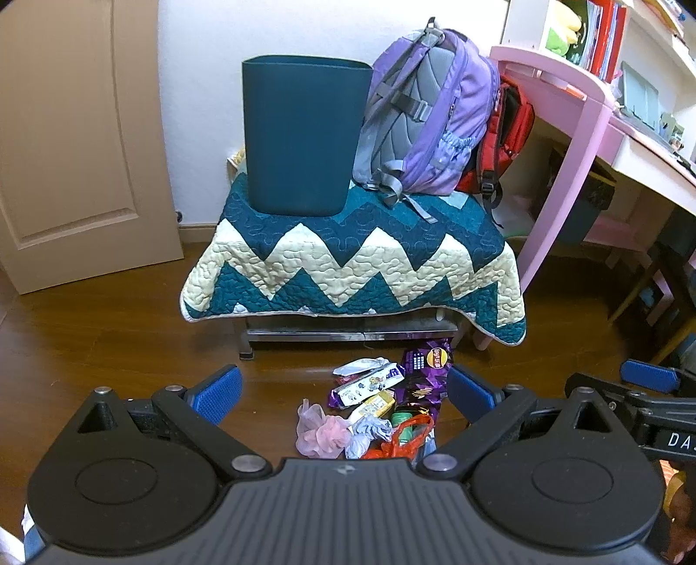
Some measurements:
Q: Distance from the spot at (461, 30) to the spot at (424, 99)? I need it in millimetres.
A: 404 mm
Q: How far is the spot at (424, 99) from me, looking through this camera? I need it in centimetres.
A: 58.3 cm
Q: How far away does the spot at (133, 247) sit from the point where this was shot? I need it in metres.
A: 0.921 m
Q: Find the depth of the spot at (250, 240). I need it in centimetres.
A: 54.4 cm
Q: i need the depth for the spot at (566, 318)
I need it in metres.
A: 1.056 m
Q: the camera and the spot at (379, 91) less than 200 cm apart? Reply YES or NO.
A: YES
